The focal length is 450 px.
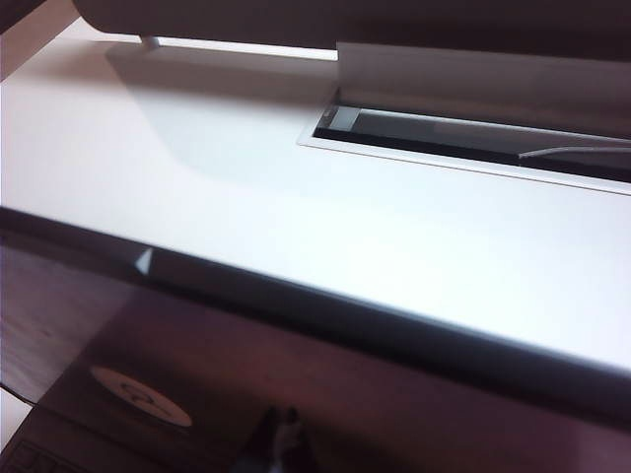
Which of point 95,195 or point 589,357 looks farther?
point 95,195

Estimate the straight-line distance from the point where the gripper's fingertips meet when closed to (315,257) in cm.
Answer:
29.8

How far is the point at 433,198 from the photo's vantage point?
0.416 meters

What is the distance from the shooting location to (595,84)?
0.433 meters

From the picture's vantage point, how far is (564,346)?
317 millimetres

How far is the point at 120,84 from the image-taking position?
0.618 m

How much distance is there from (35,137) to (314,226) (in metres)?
0.403

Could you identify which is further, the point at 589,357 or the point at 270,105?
the point at 270,105

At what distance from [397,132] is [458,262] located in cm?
17.4

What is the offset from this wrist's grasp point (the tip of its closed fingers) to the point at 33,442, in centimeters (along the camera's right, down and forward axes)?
(-19.0, 10.6, 21.2)

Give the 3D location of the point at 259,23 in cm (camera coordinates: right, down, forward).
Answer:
(-7.3, -25.1, 53.3)

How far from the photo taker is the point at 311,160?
47.0 centimetres

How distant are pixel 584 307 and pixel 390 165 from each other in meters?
0.211

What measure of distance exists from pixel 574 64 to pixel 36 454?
0.548 m

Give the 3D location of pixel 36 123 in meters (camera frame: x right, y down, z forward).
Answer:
(-0.372, -0.146, 0.589)

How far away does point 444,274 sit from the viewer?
0.365 meters

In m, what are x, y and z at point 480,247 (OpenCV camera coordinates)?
(0.133, 0.011, 0.375)

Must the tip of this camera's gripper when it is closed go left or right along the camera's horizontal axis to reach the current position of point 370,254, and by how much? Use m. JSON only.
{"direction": "right", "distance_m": 0.051}

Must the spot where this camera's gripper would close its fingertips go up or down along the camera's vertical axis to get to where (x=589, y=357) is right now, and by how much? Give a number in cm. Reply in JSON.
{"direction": "down", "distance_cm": 4.6}

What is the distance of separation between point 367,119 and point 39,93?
1.560ft

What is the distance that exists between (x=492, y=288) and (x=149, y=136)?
41.8 centimetres

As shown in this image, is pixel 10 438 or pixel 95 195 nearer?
pixel 10 438

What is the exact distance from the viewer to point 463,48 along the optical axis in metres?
0.468

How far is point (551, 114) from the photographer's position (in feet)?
1.506

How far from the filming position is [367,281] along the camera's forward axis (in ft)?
1.218
